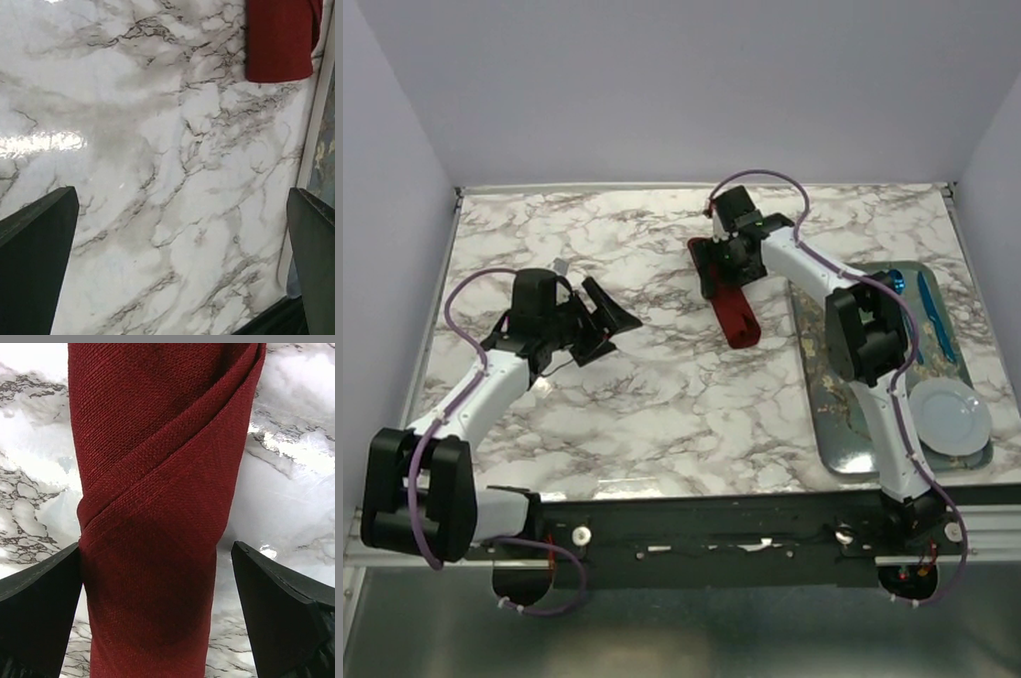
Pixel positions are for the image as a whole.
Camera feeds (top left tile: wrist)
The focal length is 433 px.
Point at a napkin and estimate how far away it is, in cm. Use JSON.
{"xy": [282, 5], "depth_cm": 30.9}
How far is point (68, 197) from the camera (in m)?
0.14
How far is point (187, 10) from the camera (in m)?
0.29
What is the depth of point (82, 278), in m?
0.28
